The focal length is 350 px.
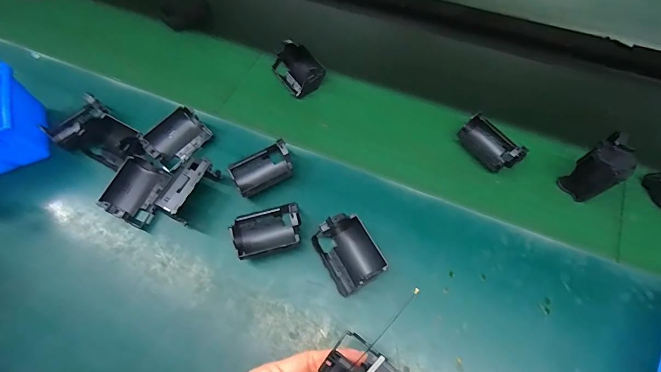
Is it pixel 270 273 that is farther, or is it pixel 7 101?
pixel 7 101

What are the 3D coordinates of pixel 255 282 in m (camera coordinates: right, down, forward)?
(-0.077, 0.099, 0.359)

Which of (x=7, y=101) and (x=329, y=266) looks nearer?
(x=329, y=266)

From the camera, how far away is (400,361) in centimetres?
32.1

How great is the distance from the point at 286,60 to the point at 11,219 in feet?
1.321

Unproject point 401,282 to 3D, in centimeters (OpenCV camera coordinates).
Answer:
(7.1, 9.6, 35.1)

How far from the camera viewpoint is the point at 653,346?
0.320 meters

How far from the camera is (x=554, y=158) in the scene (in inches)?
16.86

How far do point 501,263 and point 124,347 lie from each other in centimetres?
38.2

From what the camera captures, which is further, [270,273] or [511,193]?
[511,193]

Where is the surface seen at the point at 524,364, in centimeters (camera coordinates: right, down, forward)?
(17.5, 16.2, 31.7)

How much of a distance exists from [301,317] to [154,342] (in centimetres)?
14.7

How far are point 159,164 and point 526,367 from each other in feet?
1.416

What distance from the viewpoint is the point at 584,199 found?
39.8 cm

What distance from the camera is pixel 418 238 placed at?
14.40 inches

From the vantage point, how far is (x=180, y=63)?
1043mm

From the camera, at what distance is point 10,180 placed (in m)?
0.450

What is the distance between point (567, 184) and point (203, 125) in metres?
0.442

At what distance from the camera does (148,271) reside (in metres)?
0.372

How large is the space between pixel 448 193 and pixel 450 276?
11.9 cm

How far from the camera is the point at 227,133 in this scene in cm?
44.0
